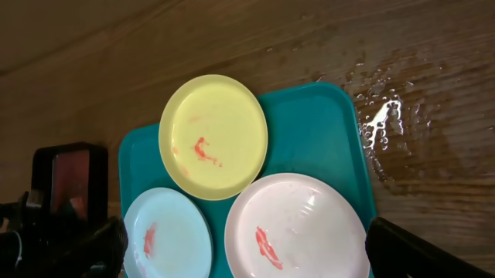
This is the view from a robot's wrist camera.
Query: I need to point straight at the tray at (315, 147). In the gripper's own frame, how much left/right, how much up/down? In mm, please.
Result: You'd move 92 mm right and 81 mm down.
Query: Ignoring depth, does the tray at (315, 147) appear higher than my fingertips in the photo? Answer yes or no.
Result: Yes.
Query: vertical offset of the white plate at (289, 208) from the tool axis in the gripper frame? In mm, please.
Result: The gripper should go 155 mm down.
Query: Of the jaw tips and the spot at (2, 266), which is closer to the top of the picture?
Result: The jaw tips are closer to the top edge than the spot at (2, 266).
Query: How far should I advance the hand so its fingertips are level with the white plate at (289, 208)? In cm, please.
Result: I'd say 19.5 cm.
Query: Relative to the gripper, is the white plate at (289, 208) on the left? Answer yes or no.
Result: No.
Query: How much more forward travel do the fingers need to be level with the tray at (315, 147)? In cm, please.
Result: Looks like 23.0 cm.
